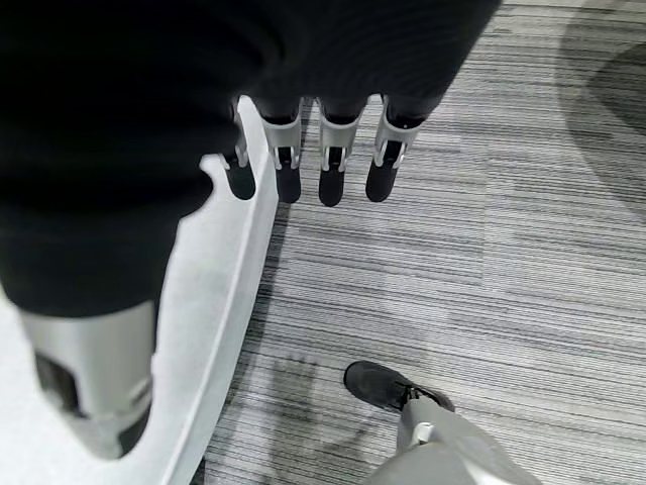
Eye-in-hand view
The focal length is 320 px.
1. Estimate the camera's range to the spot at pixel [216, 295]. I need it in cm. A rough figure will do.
38 cm
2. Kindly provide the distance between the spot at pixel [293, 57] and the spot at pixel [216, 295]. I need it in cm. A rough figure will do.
35 cm
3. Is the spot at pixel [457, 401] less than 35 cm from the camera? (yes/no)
no
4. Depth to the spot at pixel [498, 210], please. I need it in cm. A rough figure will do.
59 cm
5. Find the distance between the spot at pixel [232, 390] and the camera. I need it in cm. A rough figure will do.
57 cm
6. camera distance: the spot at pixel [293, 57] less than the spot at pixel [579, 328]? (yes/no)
yes
